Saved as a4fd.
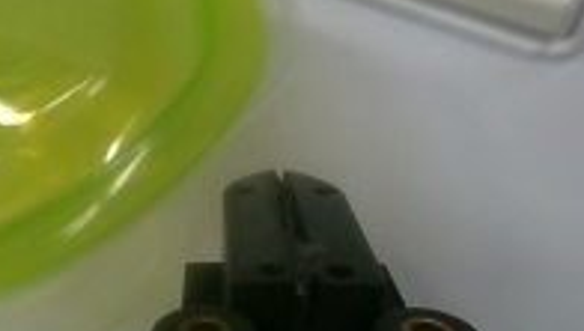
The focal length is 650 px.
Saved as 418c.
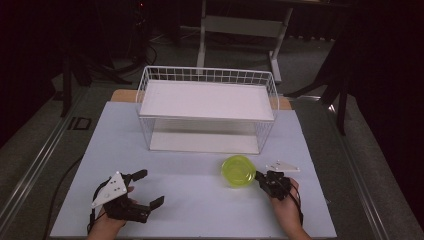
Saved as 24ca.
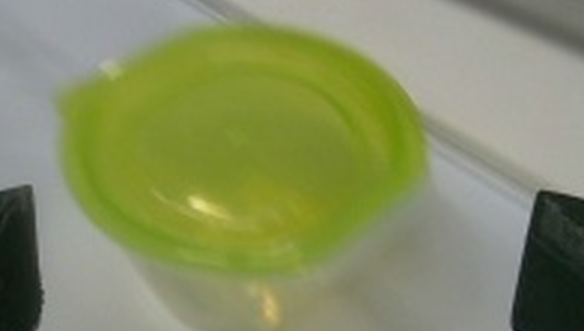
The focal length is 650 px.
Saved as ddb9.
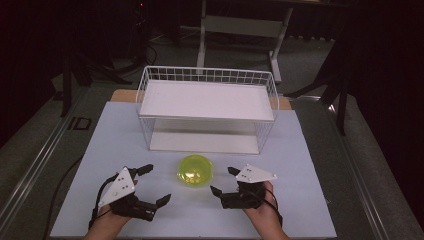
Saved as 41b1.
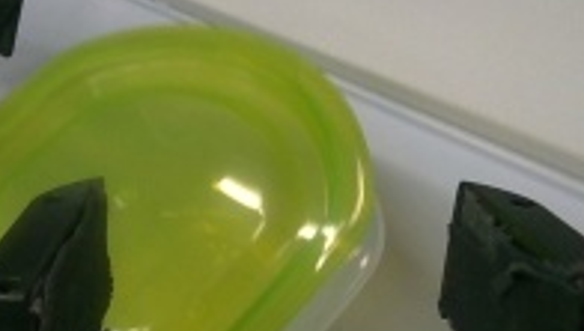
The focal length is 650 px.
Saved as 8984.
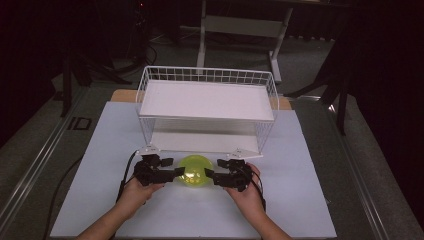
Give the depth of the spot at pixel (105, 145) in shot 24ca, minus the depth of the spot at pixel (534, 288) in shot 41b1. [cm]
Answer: 10.9 centimetres
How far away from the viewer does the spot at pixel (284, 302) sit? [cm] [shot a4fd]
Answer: 7.7 centimetres
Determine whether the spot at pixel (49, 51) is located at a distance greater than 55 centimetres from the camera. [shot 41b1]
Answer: no
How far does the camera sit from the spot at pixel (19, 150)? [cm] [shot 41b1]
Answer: 15.5 centimetres
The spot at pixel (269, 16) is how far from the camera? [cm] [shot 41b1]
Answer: 24.4 centimetres
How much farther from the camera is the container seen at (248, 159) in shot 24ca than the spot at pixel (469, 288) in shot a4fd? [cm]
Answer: 6.0 centimetres
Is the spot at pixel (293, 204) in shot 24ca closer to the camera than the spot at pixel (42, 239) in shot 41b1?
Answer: no
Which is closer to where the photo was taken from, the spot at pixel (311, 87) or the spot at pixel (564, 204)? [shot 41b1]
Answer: the spot at pixel (311, 87)
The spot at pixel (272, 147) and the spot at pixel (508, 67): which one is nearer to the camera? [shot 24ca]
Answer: the spot at pixel (272, 147)
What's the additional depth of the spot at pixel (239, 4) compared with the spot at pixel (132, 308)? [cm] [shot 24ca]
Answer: 11.2 centimetres
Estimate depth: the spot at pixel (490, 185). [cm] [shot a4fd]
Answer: 14.6 centimetres
